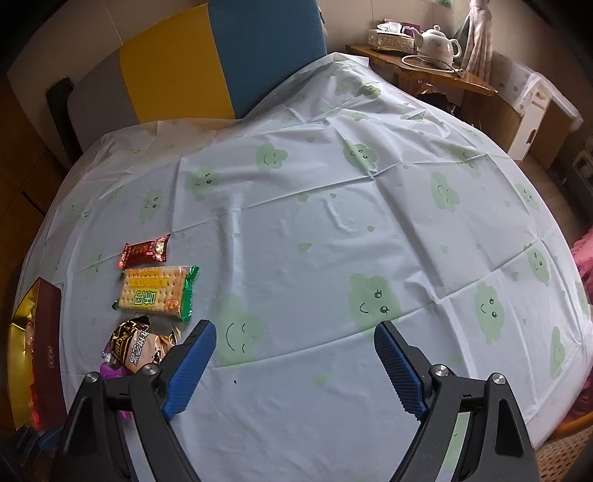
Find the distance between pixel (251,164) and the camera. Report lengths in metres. Depth: 0.298 metres.
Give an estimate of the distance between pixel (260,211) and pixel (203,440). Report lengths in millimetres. My estimate is 246 millimetres.
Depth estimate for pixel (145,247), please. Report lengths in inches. Estimated at 9.2 inches.
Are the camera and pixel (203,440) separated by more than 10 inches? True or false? false
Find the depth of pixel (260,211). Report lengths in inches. Pixel (260,211) sits about 10.0 inches away.
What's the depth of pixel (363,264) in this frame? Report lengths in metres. Somewhere near 0.209 metres.
